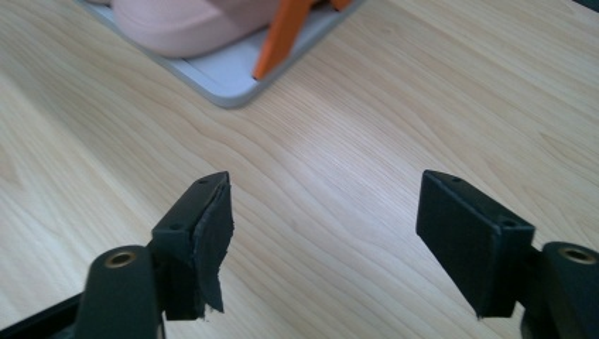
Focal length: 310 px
Looking through the camera, the spot at (546,182) is about twenty-two centimetres away.
The direct distance between the spot at (91,167) and the spot at (62,41) works out to thirteen centimetres.
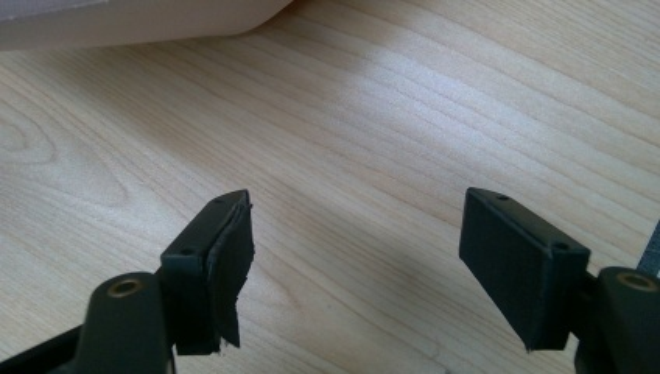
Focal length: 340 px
Looking through the camera, the spot at (481,47) is about fourteen centimetres away.
The direct distance between the spot at (329,125) and the spot at (539,264) works out to nine centimetres.
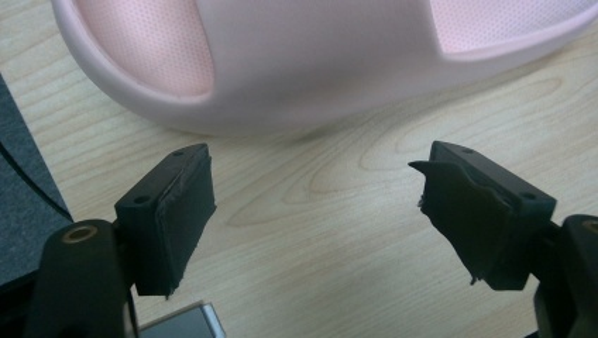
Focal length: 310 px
Looking through the camera, the spot at (83,75) is about fifteen centimetres away.
The direct distance between the spot at (83,75) and the spot at (246,134) works out to eight centimetres.
